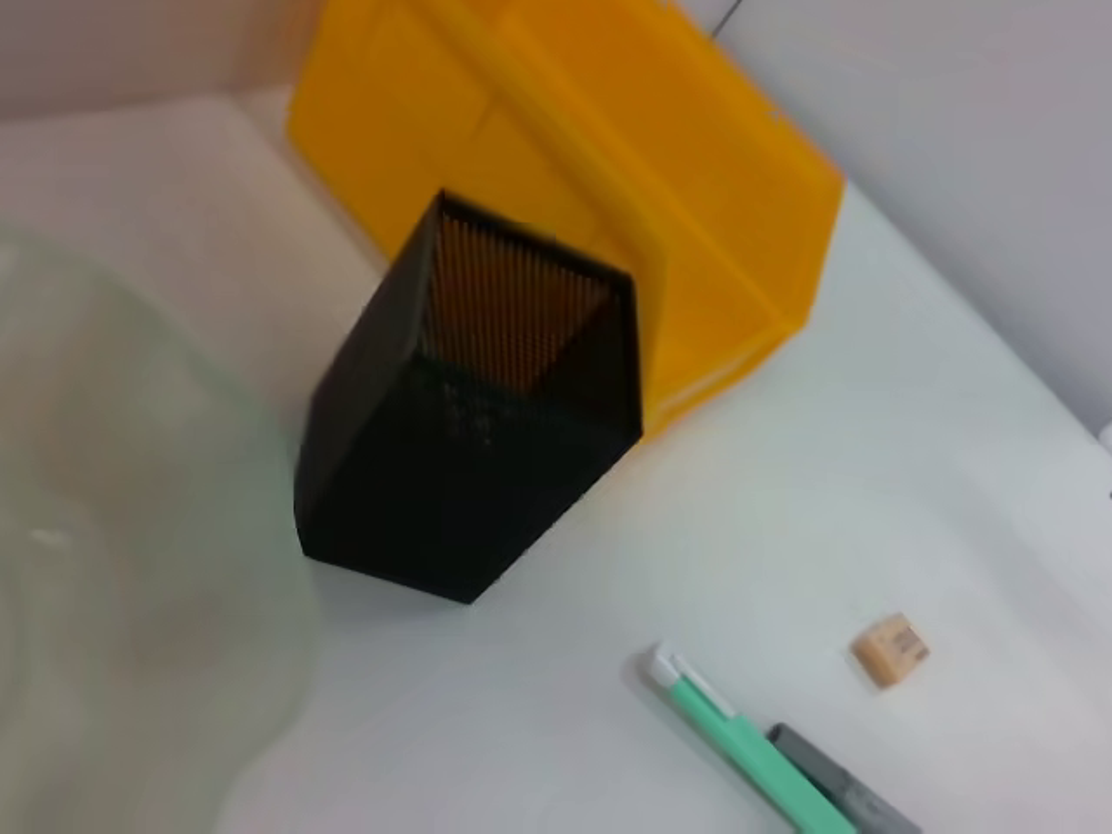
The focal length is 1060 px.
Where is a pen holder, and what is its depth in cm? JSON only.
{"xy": [469, 435], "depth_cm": 31.0}
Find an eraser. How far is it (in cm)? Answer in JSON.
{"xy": [890, 645], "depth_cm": 47.7}
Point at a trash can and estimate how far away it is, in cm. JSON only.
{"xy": [574, 157], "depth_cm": 37.2}
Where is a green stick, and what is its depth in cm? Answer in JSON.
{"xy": [730, 741], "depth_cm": 39.6}
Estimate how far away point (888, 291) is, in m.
0.737
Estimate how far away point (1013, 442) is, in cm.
69.6
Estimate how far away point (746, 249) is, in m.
0.485
